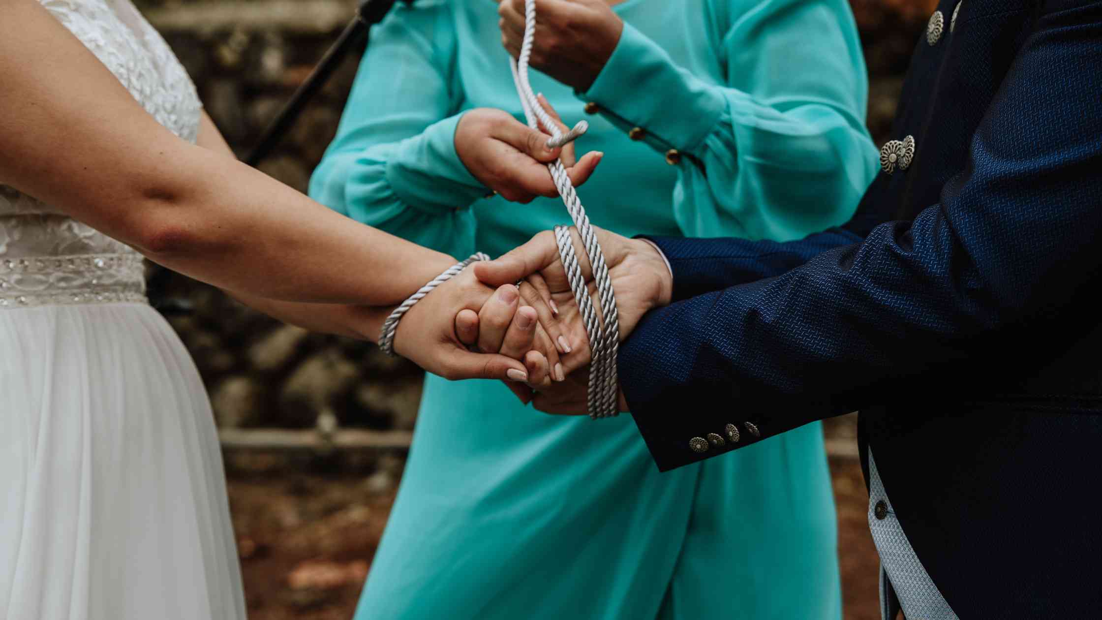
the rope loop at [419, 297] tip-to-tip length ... 3.8 inches
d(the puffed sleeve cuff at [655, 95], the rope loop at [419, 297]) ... 9.1 inches
